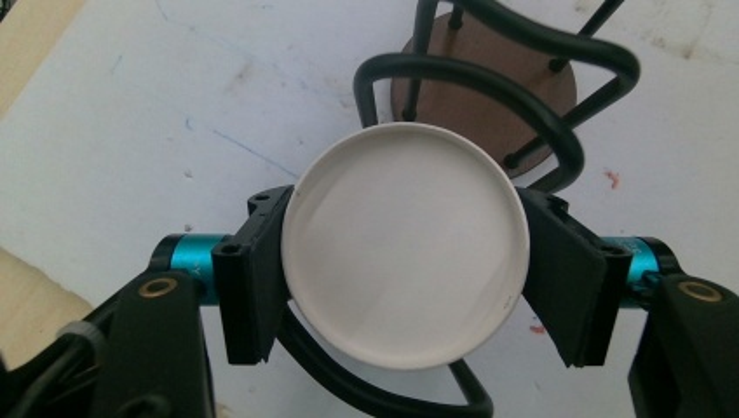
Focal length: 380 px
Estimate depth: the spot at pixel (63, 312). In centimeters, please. 22.6
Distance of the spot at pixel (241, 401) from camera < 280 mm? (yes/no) Yes.
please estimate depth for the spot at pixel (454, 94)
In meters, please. 0.221
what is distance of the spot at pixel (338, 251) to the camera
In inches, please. 3.4
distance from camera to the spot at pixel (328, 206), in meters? 0.085
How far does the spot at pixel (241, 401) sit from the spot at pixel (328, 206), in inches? 7.0
